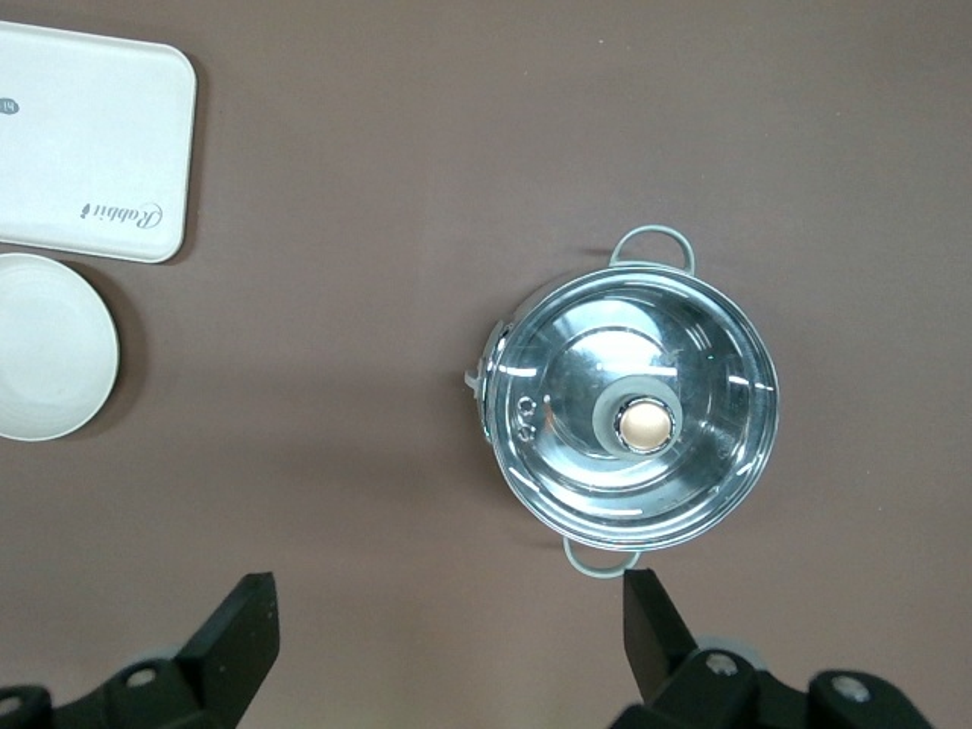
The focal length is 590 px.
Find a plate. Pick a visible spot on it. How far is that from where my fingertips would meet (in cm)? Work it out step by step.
Where the fingertips would meet: at (451, 580), depth ≈ 16.4 cm
Plate: at (58, 340), depth ≈ 63.1 cm
Forward = object depth - fingertip depth = 63.1 - 16.4 = 46.7 cm
Right of the fingertips ≈ -45.7 cm
Down from the fingertips ≈ -8.8 cm
Distance = √(forward² + right² + down²) = √(46.7² + (-45.7)² + (-8.8)²) = 65.9 cm
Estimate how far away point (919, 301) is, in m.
0.597
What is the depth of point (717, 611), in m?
0.640
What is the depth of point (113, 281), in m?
0.627
